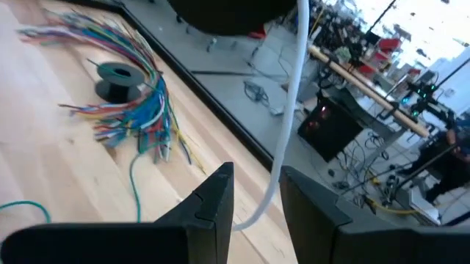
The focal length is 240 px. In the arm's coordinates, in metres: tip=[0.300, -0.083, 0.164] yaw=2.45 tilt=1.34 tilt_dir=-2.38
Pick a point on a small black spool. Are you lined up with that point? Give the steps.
Small black spool: at (116, 89)
Spot straight below the gripper: below the image
Offset right in the image ≈ -0.140 m
Offset up in the image ≈ 0.246 m
Image right, in the arm's axes = (cos(yaw), sin(yaw)) = (cos(2.45), sin(2.45)) = (-0.770, 0.638)
Image up, in the arm's axes = (-sin(yaw), cos(yaw)) = (-0.638, -0.770)
Move = offset right * image right + offset up * image up = -0.140 * (-0.770, 0.638) + 0.246 * (-0.638, -0.770) = (-0.049, -0.279) m
New position = tip + move = (0.300, -0.083) + (-0.049, -0.279) = (0.251, -0.362) m
Length of the move = sqrt((-0.049)^2 + (-0.279)^2) = 0.283 m
Lined up (within 0.02 m)? 0.283 >= 0.02, so no
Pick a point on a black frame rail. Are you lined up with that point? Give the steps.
Black frame rail: at (261, 151)
Spot straight below the gripper: below the image
Offset right in the image ≈ 0.118 m
Offset up in the image ≈ 0.256 m
Image right, in the arm's axes = (cos(yaw), sin(yaw)) = (cos(2.45), sin(2.45)) = (-0.770, 0.638)
Image up, in the arm's axes = (-sin(yaw), cos(yaw)) = (-0.638, -0.770)
Move = offset right * image right + offset up * image up = 0.118 * (-0.770, 0.638) + 0.256 * (-0.638, -0.770) = (-0.254, -0.122) m
New position = tip + move = (0.300, -0.083) + (-0.254, -0.122) = (0.046, -0.205) m
Length of the move = sqrt((-0.254)^2 + (-0.122)^2) = 0.282 m
Lined up (within 0.02 m)? 0.282 >= 0.02, so no
